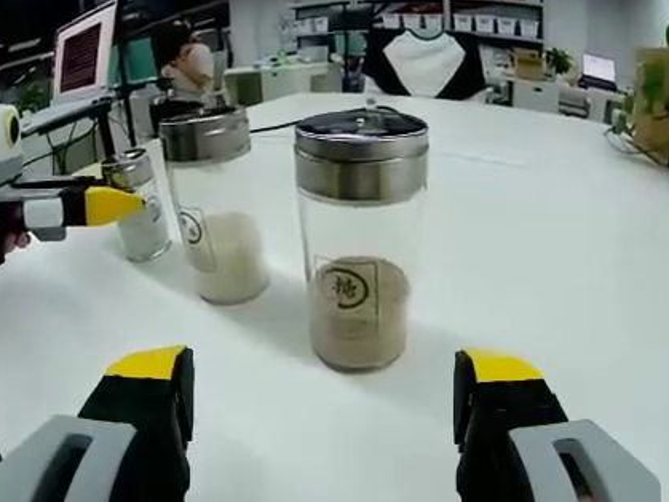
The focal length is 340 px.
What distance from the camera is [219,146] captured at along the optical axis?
0.550 ft

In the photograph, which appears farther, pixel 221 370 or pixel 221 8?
pixel 221 8

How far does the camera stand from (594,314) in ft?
0.596

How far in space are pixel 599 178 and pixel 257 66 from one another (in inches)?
143.15

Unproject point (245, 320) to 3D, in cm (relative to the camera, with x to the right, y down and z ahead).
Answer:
(-5.6, 4.5, 20.6)

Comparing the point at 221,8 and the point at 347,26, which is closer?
the point at 347,26

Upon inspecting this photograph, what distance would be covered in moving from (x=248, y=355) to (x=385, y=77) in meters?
1.213

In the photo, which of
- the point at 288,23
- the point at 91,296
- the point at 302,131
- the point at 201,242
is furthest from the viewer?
the point at 288,23

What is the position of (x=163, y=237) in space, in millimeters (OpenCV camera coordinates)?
(-148, -8, 267)

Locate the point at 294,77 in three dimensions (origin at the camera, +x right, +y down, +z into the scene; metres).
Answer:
(-0.409, -1.769, 3.124)

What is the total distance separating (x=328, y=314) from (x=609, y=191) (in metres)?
0.438

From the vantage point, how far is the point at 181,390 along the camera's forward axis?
89mm

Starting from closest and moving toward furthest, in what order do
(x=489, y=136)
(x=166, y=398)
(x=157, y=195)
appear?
(x=166, y=398), (x=157, y=195), (x=489, y=136)

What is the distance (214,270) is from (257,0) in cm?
643.5

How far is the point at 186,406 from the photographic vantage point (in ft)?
0.293

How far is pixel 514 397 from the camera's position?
8.0cm

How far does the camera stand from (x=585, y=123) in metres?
0.740

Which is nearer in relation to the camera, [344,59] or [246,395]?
[246,395]

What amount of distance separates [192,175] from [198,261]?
5.7 centimetres

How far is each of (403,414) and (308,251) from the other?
0.091 meters

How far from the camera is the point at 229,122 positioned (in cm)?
16.7

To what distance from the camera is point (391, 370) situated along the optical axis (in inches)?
6.77

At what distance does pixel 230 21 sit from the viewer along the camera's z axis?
16.633 ft
